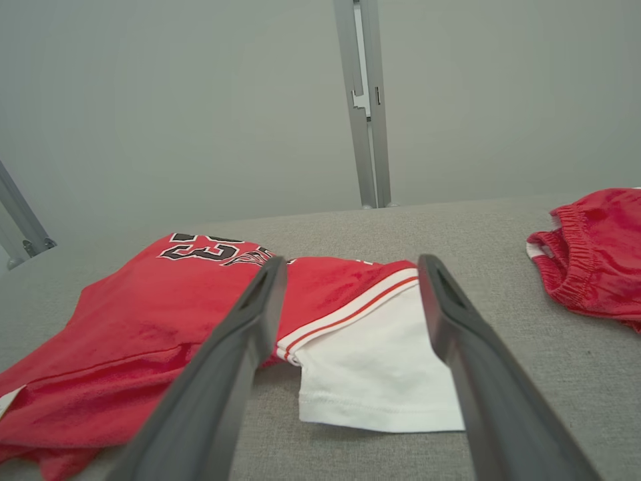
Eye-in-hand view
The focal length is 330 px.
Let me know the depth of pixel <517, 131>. 67.1 cm
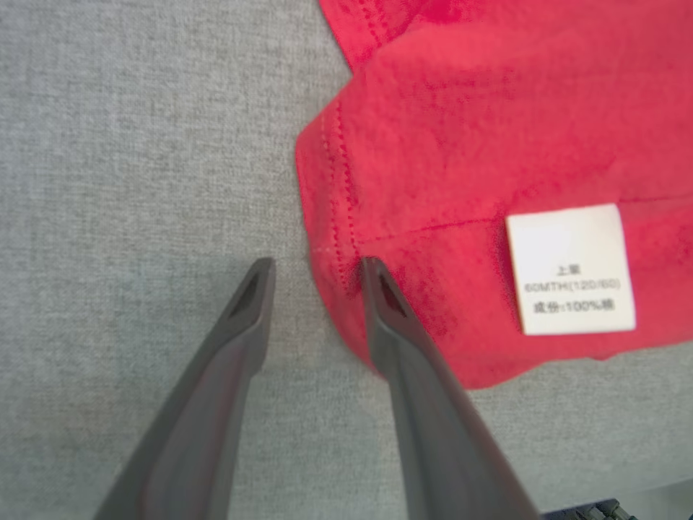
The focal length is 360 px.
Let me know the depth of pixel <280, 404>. 11.3 cm
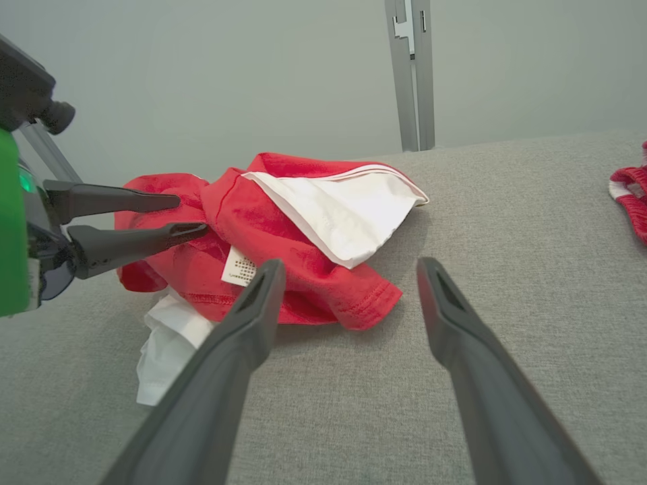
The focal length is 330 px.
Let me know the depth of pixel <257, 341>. 8.6 cm
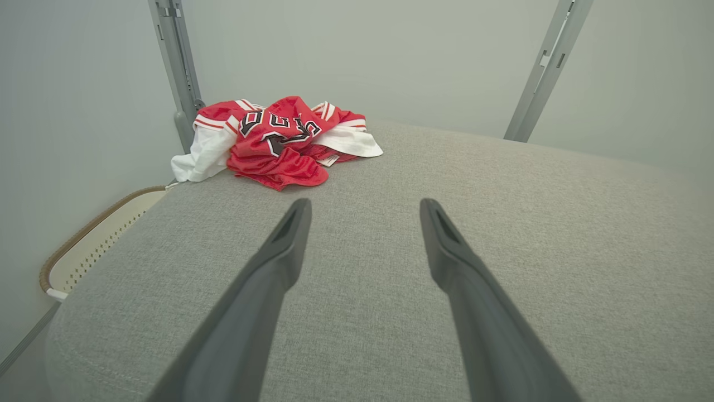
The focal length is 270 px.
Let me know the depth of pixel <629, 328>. 22.0 cm
